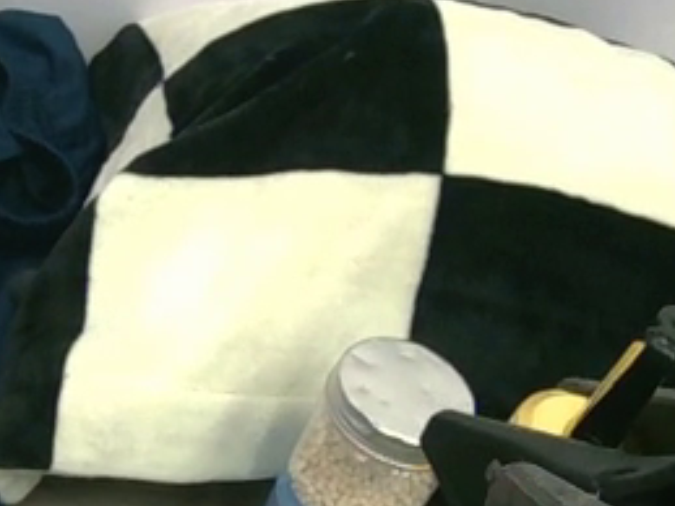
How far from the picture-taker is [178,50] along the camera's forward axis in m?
0.641

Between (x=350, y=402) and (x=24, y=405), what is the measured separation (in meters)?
0.142

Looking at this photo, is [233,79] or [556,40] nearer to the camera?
[233,79]

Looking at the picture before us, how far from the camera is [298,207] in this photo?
0.498 metres

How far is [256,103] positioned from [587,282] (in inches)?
6.57

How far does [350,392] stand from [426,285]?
0.089 m

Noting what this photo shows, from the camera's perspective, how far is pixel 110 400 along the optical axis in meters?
0.467

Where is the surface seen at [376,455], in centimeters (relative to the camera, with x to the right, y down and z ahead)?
(1.4, 7.7, 42.7)

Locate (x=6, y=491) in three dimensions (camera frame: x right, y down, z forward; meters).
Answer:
(-0.148, 0.106, 0.481)

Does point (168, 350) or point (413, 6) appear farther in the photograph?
point (413, 6)

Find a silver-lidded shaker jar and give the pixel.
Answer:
(353, 489)

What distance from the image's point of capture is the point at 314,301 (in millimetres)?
493

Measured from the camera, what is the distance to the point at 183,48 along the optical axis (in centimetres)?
64.3

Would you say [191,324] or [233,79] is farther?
[233,79]

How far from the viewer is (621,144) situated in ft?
1.770

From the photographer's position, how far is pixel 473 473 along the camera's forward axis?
27.0cm

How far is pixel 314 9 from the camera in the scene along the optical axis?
0.598 metres

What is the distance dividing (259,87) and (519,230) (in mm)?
137
